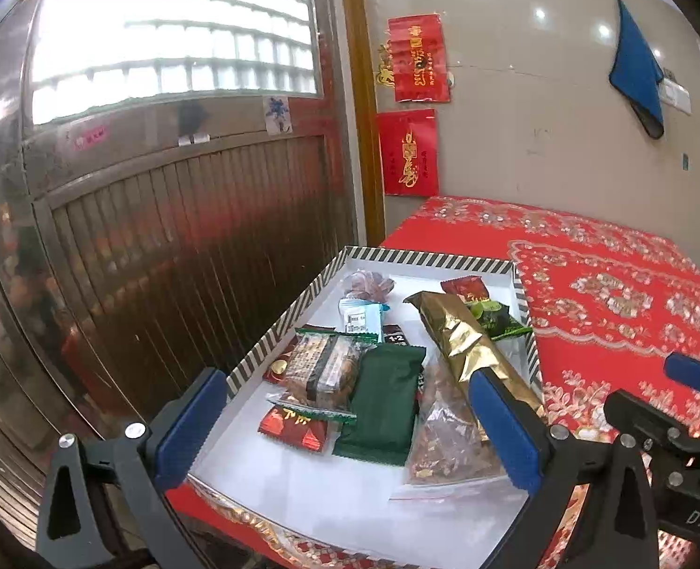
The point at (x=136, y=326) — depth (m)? Somewhere near 0.318 meters.
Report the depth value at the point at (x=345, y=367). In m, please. Close to 0.187 meters.
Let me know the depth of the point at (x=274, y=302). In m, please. Depth: 0.591 meters.
